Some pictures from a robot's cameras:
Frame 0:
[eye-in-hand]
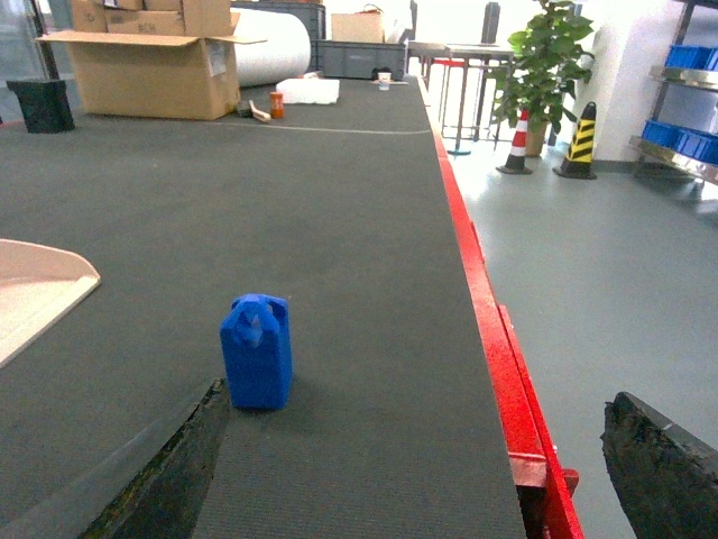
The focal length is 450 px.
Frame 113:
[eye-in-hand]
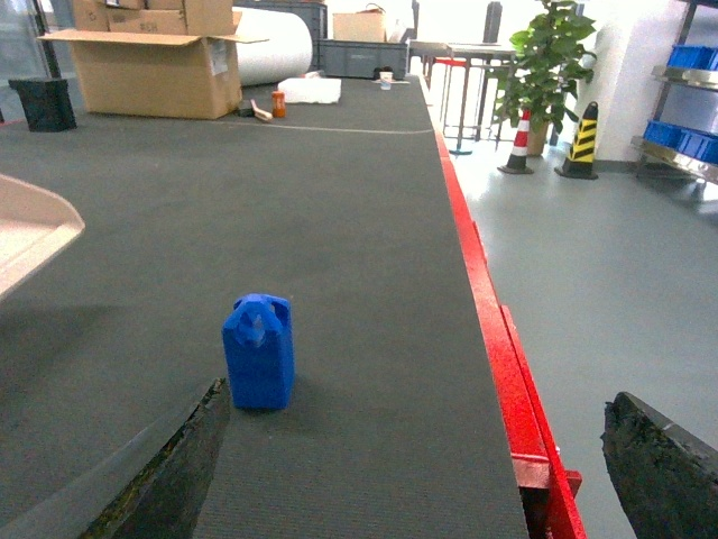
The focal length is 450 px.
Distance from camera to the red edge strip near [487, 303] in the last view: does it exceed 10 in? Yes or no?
yes
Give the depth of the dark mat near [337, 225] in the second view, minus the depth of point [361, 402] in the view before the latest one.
14.3 in
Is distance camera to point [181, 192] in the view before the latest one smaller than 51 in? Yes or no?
yes
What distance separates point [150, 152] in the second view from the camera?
43.9 in
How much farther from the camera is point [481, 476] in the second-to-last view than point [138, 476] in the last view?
10.2 in
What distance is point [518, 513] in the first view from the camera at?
11.9 in
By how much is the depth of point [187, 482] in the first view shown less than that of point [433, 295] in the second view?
18.6 in
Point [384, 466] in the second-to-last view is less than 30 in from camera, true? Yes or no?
yes
